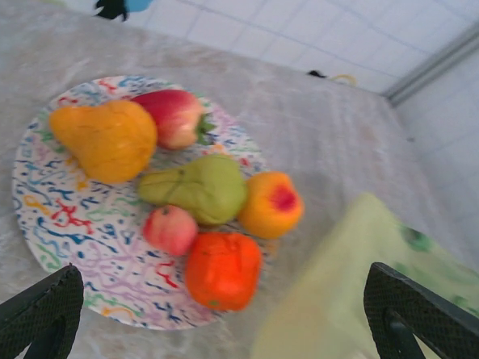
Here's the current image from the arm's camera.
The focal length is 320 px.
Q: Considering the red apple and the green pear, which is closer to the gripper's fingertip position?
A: The green pear
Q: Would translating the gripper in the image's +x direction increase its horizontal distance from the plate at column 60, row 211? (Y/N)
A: Y
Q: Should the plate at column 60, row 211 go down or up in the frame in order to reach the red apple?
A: Up
